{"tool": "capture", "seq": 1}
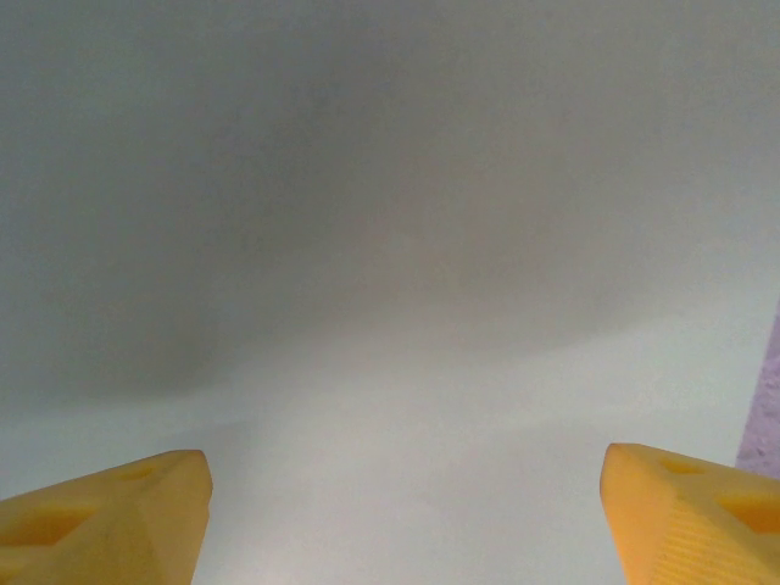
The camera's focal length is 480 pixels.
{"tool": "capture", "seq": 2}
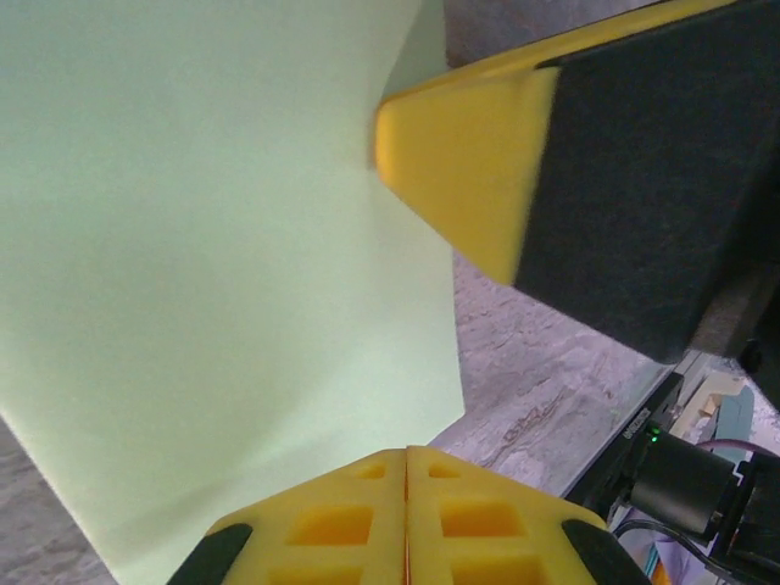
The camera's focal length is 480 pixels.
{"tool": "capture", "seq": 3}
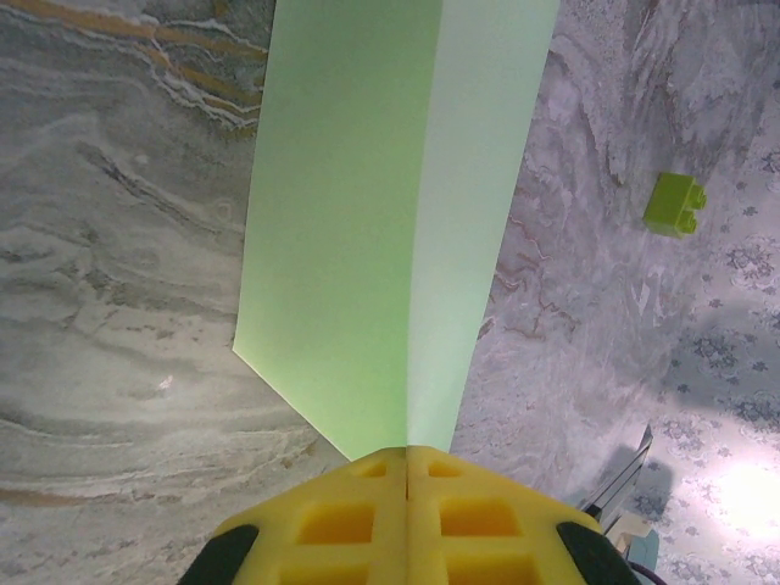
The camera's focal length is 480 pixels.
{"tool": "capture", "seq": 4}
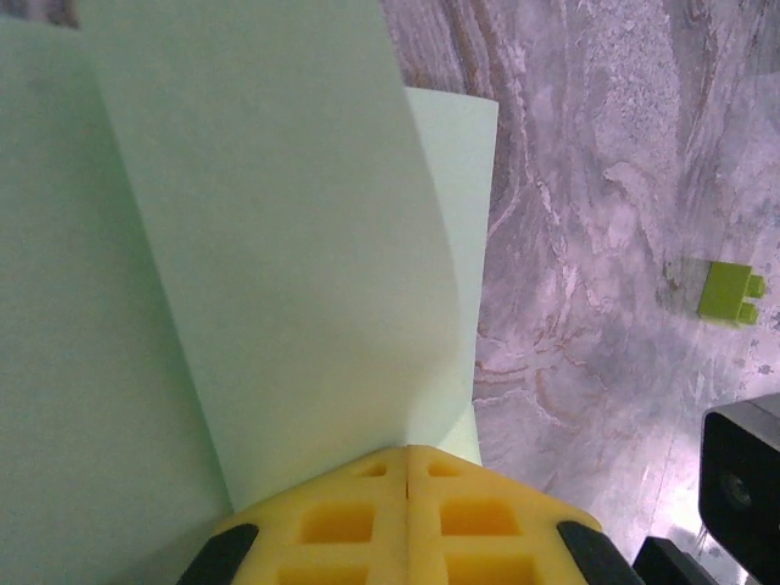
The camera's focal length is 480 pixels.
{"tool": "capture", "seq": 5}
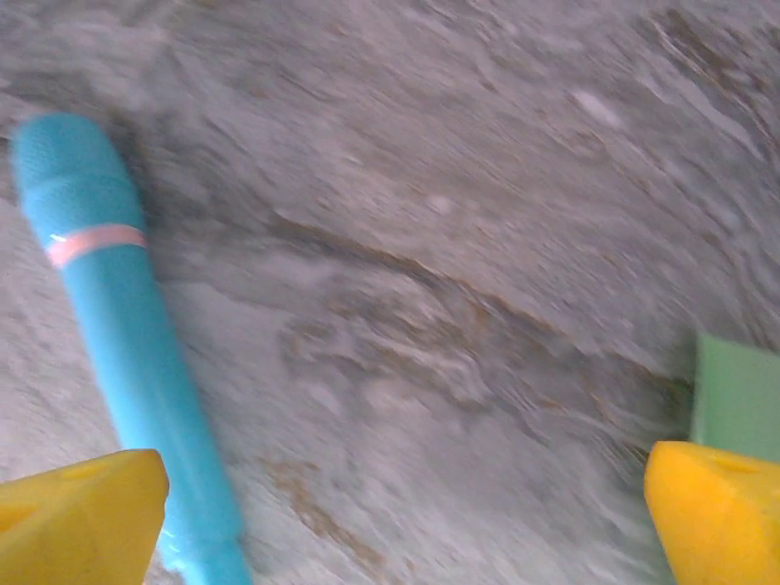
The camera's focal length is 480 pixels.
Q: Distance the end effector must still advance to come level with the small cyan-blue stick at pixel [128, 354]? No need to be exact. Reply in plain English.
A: 93 millimeters.
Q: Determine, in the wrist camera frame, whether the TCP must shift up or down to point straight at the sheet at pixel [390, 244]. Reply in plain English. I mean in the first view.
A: Move the hand up.
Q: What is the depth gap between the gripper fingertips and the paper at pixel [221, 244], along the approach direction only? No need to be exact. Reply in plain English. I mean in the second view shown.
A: About 9 millimeters along the axis.
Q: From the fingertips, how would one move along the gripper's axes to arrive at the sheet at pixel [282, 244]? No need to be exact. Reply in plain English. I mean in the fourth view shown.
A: Move 16 millimeters left, 51 millimeters up and 11 millimeters back.
